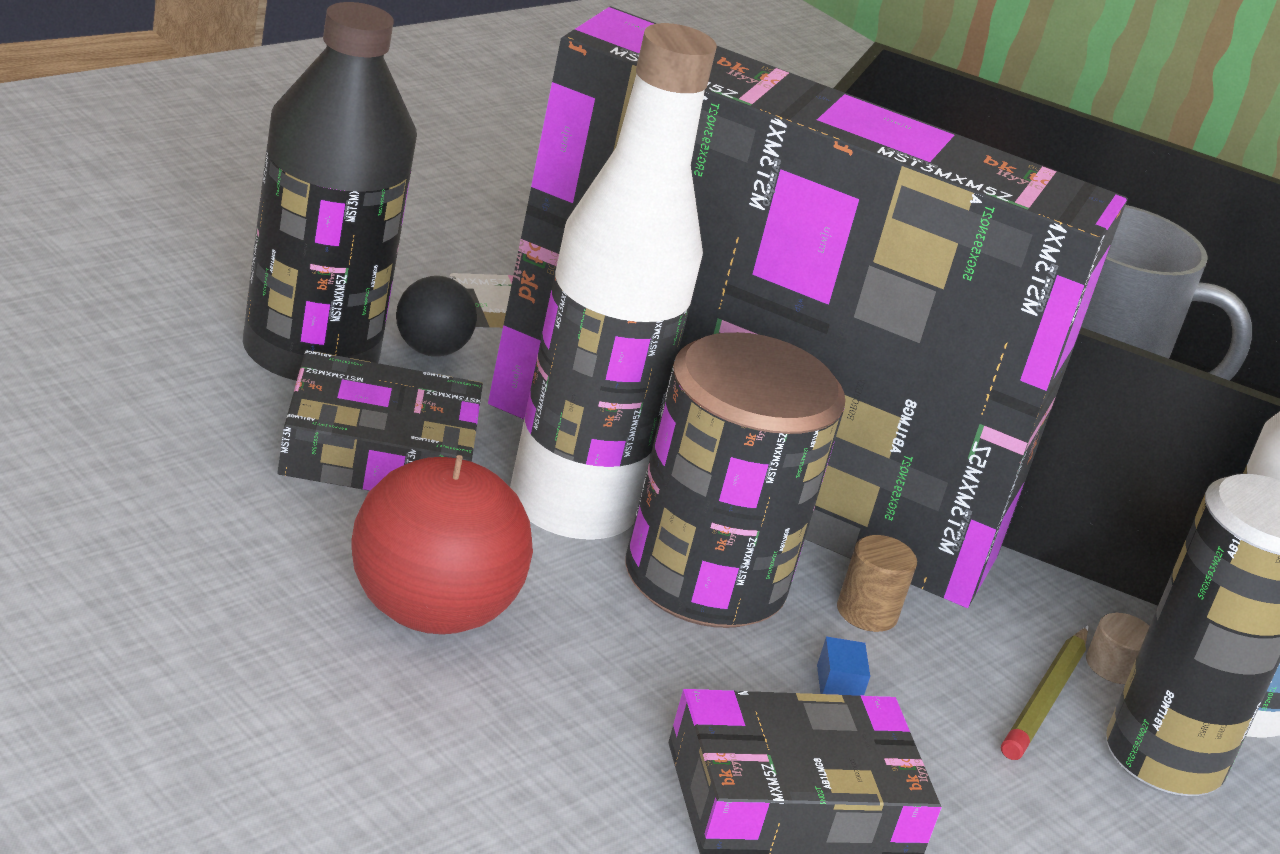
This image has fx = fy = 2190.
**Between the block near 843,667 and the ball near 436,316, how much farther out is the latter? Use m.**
0.144 metres

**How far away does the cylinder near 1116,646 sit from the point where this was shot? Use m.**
0.968 metres

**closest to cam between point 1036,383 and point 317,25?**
point 1036,383

